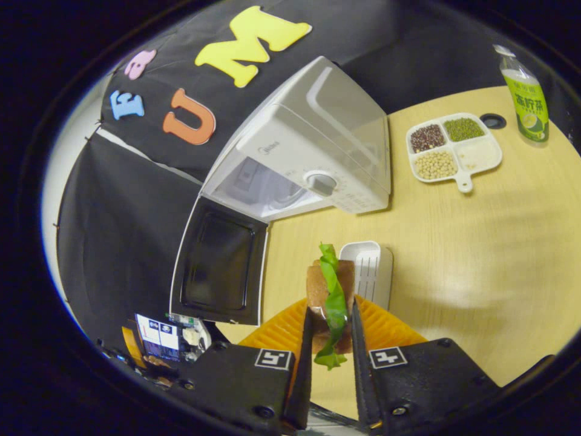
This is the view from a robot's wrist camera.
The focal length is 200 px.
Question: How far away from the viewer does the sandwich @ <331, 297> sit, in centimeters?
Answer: That's 11.1 cm.

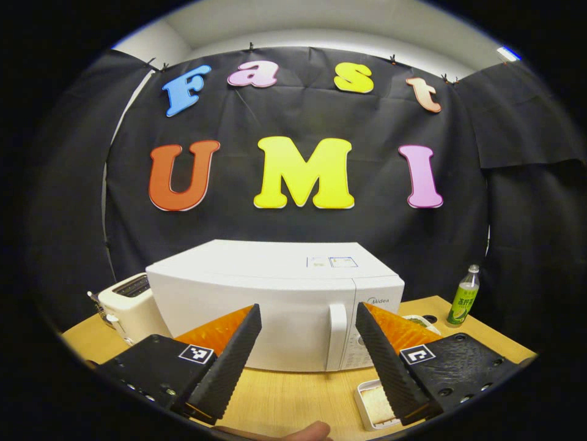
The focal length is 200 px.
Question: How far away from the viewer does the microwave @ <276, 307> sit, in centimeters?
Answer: That's 24.0 cm.

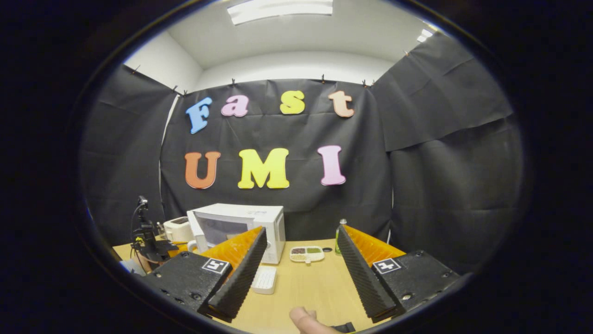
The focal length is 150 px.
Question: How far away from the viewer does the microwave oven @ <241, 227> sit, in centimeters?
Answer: That's 73.4 cm.

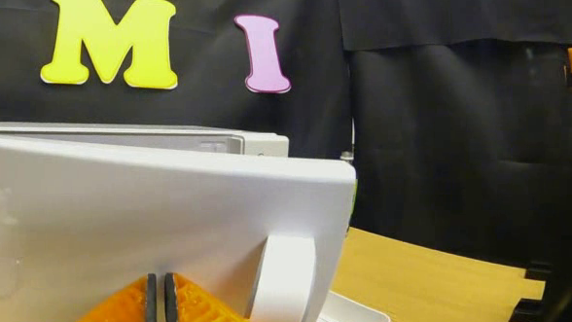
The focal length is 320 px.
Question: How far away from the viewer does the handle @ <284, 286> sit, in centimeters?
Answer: That's 13.0 cm.

